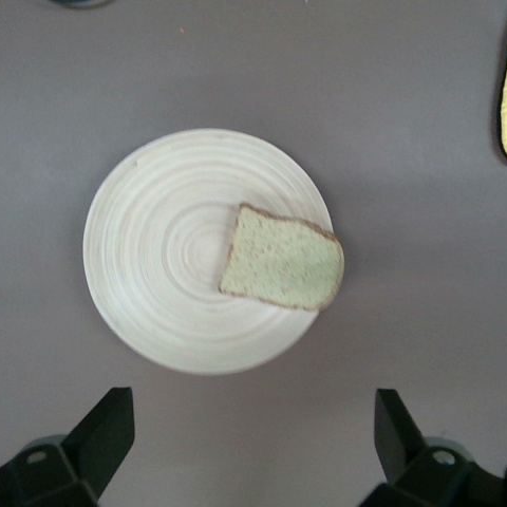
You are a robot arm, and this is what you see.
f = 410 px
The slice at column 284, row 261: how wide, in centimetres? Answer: 14.1 centimetres
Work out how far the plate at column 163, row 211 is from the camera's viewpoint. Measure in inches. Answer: 19.7 inches
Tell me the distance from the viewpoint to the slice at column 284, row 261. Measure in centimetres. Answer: 50.3 centimetres
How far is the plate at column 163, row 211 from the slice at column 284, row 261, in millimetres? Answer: 160 millimetres
